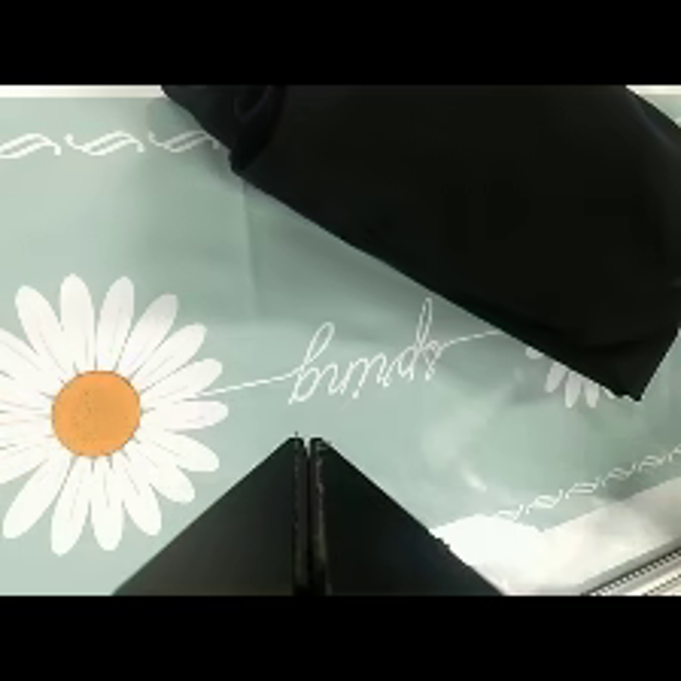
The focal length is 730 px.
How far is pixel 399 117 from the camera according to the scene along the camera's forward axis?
1.157ft

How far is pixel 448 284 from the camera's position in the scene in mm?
396

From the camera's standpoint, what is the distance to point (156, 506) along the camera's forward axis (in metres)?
0.33

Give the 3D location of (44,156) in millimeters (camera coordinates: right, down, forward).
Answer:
(-110, -79, 294)

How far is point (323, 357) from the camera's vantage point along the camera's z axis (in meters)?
0.37

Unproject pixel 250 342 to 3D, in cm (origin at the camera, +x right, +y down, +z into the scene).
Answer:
(-3.1, -0.5, 34.7)

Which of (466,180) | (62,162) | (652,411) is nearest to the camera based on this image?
(62,162)

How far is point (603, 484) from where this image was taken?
48.3 cm

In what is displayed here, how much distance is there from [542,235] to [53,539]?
29.3 cm

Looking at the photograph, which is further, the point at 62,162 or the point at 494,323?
the point at 494,323

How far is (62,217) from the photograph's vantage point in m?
0.30

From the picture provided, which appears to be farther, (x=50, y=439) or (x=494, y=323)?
(x=494, y=323)

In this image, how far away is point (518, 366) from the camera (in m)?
0.43

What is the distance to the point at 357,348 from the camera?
0.38 meters

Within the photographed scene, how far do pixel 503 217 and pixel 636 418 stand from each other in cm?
19.4

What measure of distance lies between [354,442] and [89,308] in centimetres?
15.1

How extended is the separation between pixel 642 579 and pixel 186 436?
14.14 inches

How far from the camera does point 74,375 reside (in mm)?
308

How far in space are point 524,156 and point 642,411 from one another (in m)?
0.21

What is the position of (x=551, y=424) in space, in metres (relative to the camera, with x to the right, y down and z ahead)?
(0.146, 0.045, 0.453)

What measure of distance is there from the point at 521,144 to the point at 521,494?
0.677 feet

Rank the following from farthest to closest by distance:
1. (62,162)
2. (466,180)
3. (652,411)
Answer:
(652,411)
(466,180)
(62,162)
